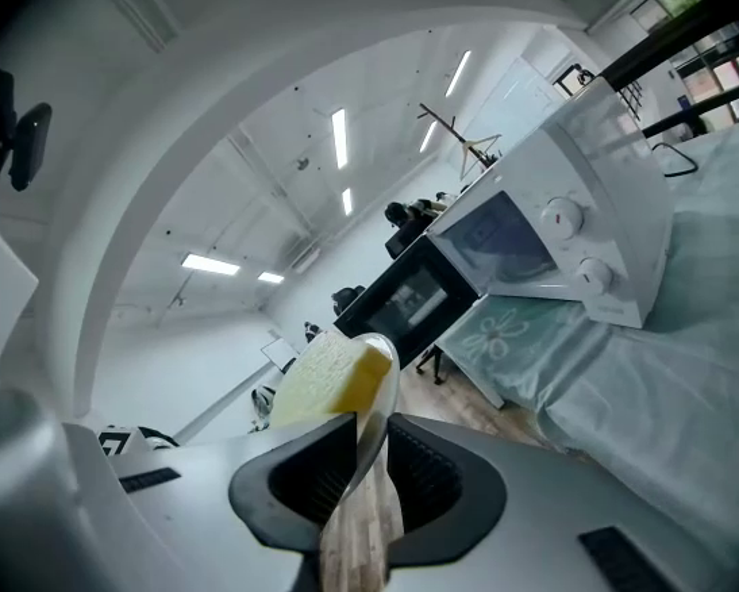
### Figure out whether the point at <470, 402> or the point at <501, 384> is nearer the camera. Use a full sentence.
Of the point at <501, 384> and the point at <470, 402>, the shallower in depth is the point at <501, 384>.

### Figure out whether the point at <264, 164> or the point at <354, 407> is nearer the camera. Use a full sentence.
Of the point at <354, 407> and the point at <264, 164>, the shallower in depth is the point at <354, 407>.

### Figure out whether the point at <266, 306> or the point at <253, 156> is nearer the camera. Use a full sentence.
Of the point at <253, 156> and the point at <266, 306>, the shallower in depth is the point at <253, 156>.

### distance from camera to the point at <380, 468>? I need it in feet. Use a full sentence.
From the viewpoint of this photo, the point at <380, 468> is 4.1 feet away.

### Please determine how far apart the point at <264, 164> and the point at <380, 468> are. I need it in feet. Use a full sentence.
The 3D distance between the point at <264, 164> and the point at <380, 468> comes to 12.2 feet.

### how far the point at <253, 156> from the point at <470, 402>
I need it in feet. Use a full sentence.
As the crow flies, the point at <253, 156> to the point at <470, 402> is 11.5 feet.

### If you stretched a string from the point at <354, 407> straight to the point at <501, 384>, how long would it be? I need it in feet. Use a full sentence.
Measured in 3D, the distance from the point at <354, 407> to the point at <501, 384> is 1.0 feet.

